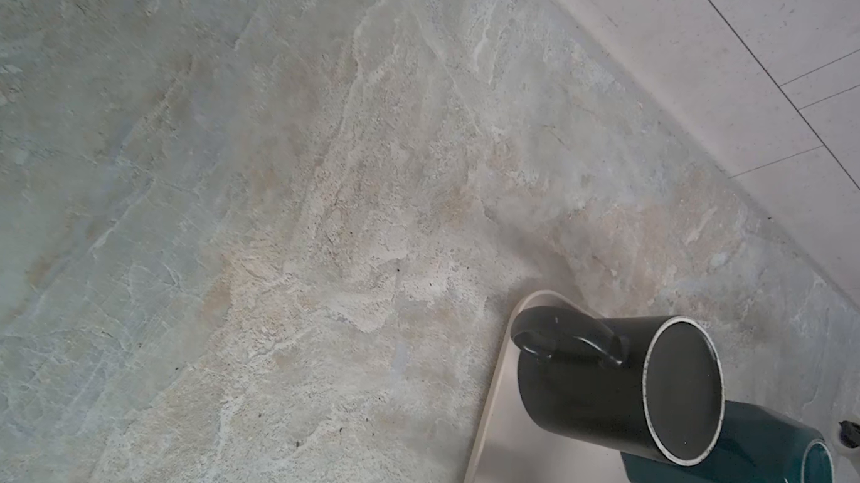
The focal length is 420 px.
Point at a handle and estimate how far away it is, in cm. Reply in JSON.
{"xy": [553, 332], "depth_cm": 24.7}
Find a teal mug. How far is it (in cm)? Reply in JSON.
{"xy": [763, 478], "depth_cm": 28.6}
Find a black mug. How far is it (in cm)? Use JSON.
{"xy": [620, 382], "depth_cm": 23.7}
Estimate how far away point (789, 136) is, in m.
0.44
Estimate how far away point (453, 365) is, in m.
0.29
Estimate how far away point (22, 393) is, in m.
0.19
